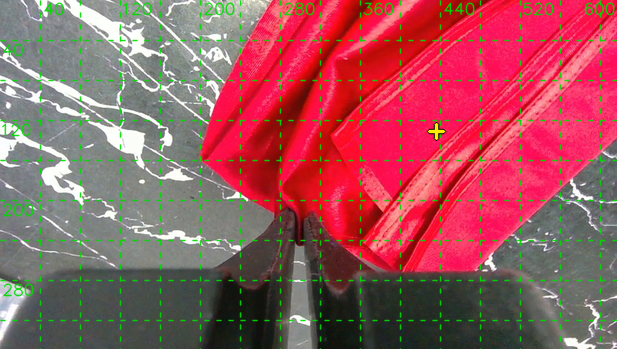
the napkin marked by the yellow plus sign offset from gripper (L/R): right by 2.7 in
